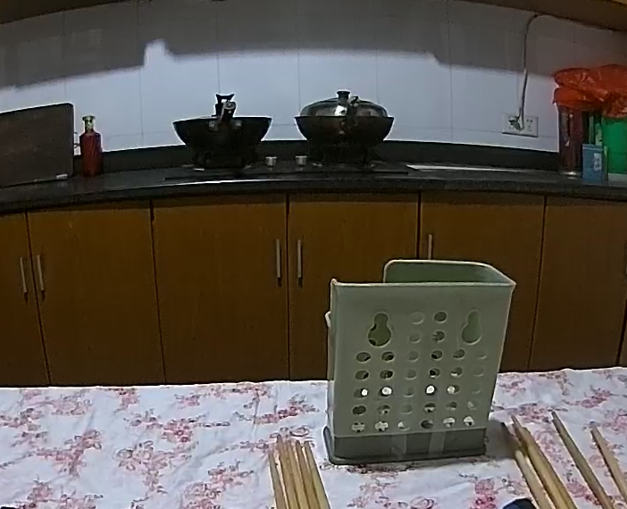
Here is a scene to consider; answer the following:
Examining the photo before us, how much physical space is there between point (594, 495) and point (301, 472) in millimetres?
227

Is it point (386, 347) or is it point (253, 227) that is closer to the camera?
point (386, 347)

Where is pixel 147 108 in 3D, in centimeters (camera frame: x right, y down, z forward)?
(-61.0, -57.0, 198.2)

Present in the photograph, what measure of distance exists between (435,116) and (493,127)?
0.827ft

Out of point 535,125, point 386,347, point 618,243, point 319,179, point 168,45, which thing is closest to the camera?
point 386,347

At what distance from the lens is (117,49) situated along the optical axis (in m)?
1.93

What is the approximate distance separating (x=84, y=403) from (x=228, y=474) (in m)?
0.19

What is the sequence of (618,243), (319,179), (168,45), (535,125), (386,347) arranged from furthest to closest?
(535,125) > (168,45) > (618,243) > (319,179) > (386,347)

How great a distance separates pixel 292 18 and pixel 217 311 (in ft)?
3.83

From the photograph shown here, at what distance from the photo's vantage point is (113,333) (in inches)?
61.27

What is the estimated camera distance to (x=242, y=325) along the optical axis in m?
1.59

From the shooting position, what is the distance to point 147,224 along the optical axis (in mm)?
1507

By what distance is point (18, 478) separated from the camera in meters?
0.36

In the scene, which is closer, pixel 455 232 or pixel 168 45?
pixel 455 232

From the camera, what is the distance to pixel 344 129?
5.573ft

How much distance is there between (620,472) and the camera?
37.0 cm

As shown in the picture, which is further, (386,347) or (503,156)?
(503,156)

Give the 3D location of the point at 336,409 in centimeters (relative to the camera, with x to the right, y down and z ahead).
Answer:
(1.8, 11.3, 39.3)

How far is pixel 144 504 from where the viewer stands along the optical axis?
33.9cm

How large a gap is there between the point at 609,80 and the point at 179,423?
220.0 cm

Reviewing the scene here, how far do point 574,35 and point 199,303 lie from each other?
1.93m

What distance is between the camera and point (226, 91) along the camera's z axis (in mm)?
2005

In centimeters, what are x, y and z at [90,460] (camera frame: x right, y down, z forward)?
(-17.6, 15.9, 38.7)
